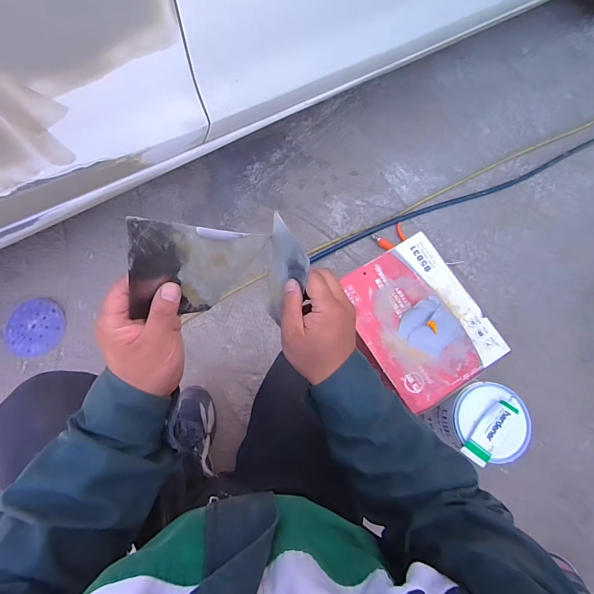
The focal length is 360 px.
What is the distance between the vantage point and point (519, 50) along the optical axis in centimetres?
115.3

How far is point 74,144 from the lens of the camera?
569 millimetres

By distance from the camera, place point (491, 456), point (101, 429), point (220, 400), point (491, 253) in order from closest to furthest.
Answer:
point (101, 429) → point (491, 456) → point (220, 400) → point (491, 253)

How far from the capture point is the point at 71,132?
55.1cm

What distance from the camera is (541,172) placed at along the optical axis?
105.0 cm

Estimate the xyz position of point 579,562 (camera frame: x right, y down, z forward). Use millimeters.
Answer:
(642, 601, 806)

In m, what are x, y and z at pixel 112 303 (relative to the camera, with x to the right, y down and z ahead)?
(-0.163, 0.005, 0.314)

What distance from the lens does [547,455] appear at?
2.817 ft

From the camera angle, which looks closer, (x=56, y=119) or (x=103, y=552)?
(x=103, y=552)

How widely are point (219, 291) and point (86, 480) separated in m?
0.213

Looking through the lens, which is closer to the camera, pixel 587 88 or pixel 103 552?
pixel 103 552

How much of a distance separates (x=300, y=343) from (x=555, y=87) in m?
1.339

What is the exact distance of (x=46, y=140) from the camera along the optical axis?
21.20 inches

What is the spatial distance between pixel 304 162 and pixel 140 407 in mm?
879

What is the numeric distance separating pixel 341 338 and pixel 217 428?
0.598 metres

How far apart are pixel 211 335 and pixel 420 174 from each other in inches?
29.67

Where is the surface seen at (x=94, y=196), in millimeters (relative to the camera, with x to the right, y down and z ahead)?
(-409, -204, 718)

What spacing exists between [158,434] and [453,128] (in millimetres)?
1170

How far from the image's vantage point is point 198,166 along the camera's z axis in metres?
1.023

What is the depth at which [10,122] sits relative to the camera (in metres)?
0.488

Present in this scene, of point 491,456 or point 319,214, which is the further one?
point 319,214

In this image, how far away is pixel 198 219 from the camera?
0.988 m

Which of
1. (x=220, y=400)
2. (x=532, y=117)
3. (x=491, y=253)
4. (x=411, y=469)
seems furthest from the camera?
(x=532, y=117)
